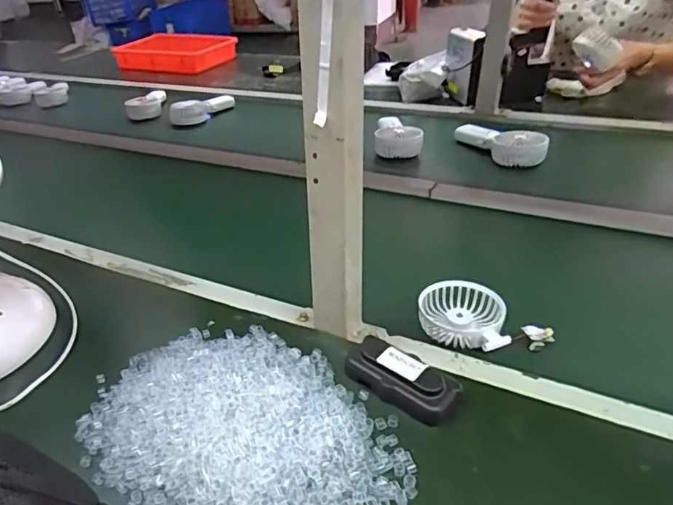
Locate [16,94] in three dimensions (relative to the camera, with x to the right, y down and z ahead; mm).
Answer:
(-923, -458, 1422)

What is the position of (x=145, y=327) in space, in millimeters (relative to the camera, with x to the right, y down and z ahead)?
(-249, 97, 661)

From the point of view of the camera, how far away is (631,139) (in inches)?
43.25

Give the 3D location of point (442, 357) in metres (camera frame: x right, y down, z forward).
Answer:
(0.104, 0.108, 0.570)

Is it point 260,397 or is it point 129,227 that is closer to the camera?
point 260,397

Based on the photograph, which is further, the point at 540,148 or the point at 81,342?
the point at 540,148

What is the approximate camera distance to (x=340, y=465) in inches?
17.46

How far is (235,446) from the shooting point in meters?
0.44

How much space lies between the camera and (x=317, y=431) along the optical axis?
1.514 feet

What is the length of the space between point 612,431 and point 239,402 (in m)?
0.32

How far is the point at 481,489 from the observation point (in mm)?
441

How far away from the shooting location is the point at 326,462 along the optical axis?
443 millimetres

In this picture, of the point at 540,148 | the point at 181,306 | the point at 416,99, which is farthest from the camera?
the point at 416,99

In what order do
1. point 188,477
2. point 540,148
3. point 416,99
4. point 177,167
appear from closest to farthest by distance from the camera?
point 188,477 < point 540,148 < point 177,167 < point 416,99

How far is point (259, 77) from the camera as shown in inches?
59.01

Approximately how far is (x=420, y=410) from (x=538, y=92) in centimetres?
98.0

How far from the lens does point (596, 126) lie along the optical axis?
112.7 centimetres

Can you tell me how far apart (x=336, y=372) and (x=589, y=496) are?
0.23 m

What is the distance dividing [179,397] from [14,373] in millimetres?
209

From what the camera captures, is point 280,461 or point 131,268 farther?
point 131,268

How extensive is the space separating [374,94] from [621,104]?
1.740ft

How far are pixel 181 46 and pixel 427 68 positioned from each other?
0.86 metres

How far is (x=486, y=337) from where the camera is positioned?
58.4 centimetres
